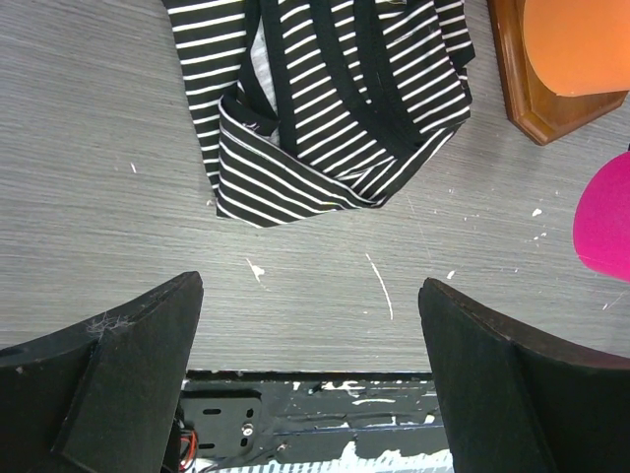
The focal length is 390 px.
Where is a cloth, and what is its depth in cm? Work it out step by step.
Location: (335, 99)
Edge pixels: (190, 113), (470, 113)
Span in the image = 470 - 190 = 280 px
Real span ≈ 20.1 cm
Distance = focal length · real span / span in the image = 390 · 20.1 / 280 = 28.0 cm
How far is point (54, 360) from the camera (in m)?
0.067
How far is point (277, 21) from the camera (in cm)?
24.3
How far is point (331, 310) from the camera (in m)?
0.354
